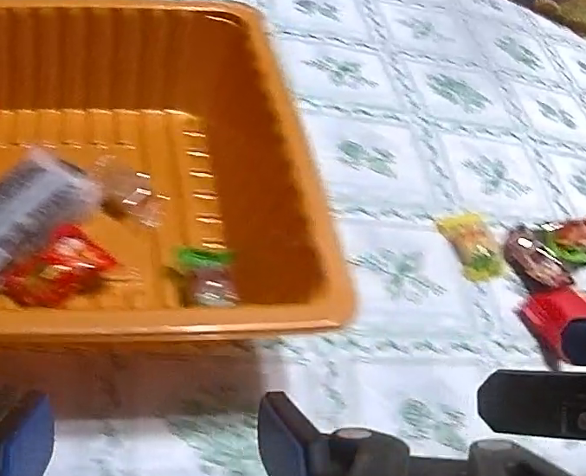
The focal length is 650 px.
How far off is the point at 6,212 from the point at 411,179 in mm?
245

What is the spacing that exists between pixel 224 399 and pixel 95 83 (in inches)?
7.77

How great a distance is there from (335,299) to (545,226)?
215 mm

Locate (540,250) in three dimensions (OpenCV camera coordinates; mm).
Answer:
(153, 7, 376)

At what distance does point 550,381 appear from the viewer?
0.163 m

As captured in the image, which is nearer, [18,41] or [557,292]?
[18,41]

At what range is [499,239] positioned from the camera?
0.396 m

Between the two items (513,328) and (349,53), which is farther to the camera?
(349,53)

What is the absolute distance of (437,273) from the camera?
0.361m

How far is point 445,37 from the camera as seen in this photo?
54.0 cm

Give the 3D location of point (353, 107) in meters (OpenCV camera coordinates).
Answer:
(0.043, -0.088, 0.433)

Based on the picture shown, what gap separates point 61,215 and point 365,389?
16.7cm

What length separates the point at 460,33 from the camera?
1.822ft

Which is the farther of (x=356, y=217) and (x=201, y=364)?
(x=356, y=217)

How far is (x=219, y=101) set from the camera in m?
0.367

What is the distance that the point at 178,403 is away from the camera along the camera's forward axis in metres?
0.270

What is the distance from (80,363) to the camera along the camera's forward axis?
268 millimetres
